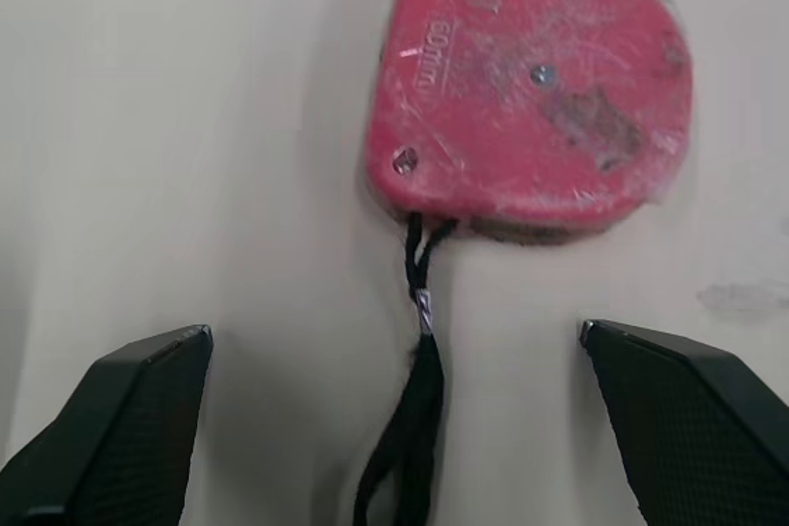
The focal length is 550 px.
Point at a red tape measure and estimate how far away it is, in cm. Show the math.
Position in the image: (530, 90)
Edge pixels: (378, 74), (691, 106)
Size in the image = √((691 - 378)² + (106 - 74)²) = 315 px
True size ≈ 5.9 cm
Depth = focal length · true size / size in the image = 550 · 5.9 / 315 = 10.3 cm
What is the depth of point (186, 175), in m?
0.112
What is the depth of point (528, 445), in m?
0.099
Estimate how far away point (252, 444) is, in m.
0.098
